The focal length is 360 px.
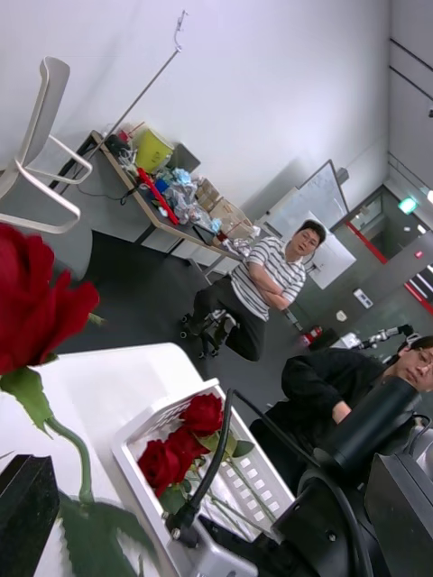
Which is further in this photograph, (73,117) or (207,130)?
(207,130)

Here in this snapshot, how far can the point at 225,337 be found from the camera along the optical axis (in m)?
2.760

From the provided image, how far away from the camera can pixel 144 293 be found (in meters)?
2.801

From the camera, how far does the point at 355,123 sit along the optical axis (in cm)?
377.5

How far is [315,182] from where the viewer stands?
3.879 metres

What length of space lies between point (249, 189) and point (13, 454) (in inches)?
132.23

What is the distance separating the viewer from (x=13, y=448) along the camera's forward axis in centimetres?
48.2

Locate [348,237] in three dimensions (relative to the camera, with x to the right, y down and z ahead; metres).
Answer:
(2.061, -0.787, 5.421)

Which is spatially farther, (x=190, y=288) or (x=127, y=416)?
(x=190, y=288)

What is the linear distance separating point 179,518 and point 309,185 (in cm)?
400.9

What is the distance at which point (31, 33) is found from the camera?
1.563m

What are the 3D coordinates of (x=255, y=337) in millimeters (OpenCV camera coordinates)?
(301, 357, 2582)

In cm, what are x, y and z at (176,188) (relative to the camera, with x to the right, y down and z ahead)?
(-23.2, -61.0, 215.8)

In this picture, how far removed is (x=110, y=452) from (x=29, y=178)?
925 mm

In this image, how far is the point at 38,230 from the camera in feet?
3.993

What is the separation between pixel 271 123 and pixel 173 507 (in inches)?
119.96

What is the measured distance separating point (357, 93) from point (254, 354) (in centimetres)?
272.9

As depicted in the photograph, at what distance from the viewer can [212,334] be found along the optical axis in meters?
2.958

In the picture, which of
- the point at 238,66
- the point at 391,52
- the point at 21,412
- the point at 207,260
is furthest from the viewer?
the point at 207,260

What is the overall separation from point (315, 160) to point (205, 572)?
4.133 metres

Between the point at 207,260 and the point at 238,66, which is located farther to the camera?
the point at 207,260

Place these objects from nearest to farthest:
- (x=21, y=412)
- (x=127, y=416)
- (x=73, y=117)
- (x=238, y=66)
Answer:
(x=21, y=412), (x=127, y=416), (x=73, y=117), (x=238, y=66)

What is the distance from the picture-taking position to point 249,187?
3516mm
